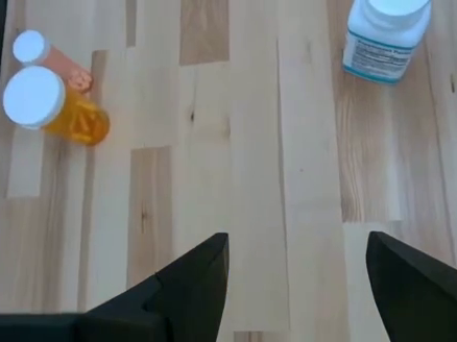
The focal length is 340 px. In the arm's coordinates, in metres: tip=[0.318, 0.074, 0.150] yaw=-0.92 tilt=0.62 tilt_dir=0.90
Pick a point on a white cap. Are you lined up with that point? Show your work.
White cap: at (32, 98)
Going straight down, the gripper lands at: (318, 262)
Error right in the image ≈ -0.198 m
Error up in the image ≈ 0.112 m
Image right, in the arm's axes = (cos(yaw), sin(yaw)) = (cos(-0.92), sin(-0.92)) = (0.606, -0.796)
Image up, in the arm's axes = (-sin(yaw), cos(yaw)) = (0.796, 0.606)
Move = error right × image right + error up × image up = -0.198 × (0.606, -0.796) + 0.112 × (0.796, 0.606) = (-0.031, 0.225) m
Goal = tip + move = (0.318, 0.074) + (-0.031, 0.225) = (0.287, 0.299) m
Length of the move = √((-0.031)² + 0.225²) = 0.227 m
Lined up (within 0.02 m)? 0.227 ≥ 0.02, so no
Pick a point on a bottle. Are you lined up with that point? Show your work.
Bottle: at (387, 22)
Going straight down, the gripper lands at: (318, 262)
Error right in the image ≈ 0.048 m
Error up in the image ≈ 0.139 m
Image right, in the arm's axes = (cos(yaw), sin(yaw)) = (cos(-0.92), sin(-0.92)) = (0.606, -0.796)
Image up, in the arm's axes = (-sin(yaw), cos(yaw)) = (0.796, 0.606)
Move = error right × image right + error up × image up = 0.048 × (0.606, -0.796) + 0.139 × (0.796, 0.606) = (0.140, 0.046) m
Goal = tip + move = (0.318, 0.074) + (0.140, 0.046) = (0.458, 0.120) m
Length of the move = √(0.140² + 0.046²) = 0.147 m
Lined up (within 0.02 m)? 0.147 ≥ 0.02, so no
